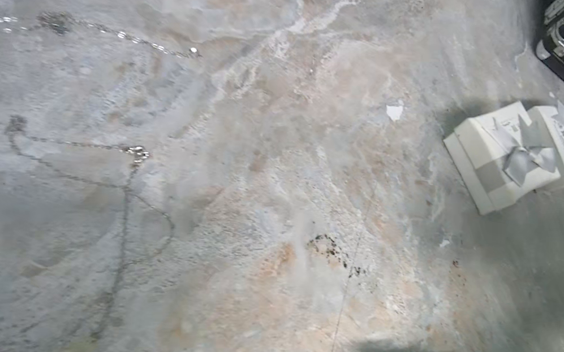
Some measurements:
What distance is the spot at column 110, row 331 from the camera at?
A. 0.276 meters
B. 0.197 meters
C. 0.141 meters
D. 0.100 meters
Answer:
B
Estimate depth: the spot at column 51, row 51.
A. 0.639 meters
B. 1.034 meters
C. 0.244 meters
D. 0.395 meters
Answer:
C
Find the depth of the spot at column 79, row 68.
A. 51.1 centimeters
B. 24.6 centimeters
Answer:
B
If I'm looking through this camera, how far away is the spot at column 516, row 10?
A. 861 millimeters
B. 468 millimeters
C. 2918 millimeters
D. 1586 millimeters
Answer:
B
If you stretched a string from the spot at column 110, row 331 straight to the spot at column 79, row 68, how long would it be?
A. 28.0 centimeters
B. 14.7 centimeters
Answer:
B
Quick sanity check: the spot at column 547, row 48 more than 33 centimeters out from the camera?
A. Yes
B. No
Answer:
A
